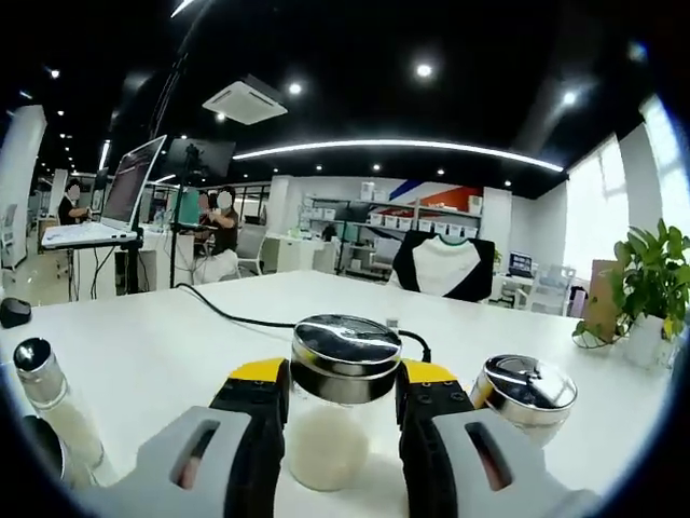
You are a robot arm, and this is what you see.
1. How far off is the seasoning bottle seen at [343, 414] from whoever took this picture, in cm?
~18.7 centimetres.
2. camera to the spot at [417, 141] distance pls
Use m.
~3.141 metres.
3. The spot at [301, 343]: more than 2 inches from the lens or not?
Yes.
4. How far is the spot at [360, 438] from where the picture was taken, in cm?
~15.5 centimetres.
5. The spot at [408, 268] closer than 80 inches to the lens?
Yes.
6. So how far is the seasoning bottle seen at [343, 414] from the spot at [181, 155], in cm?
~202.1 centimetres.
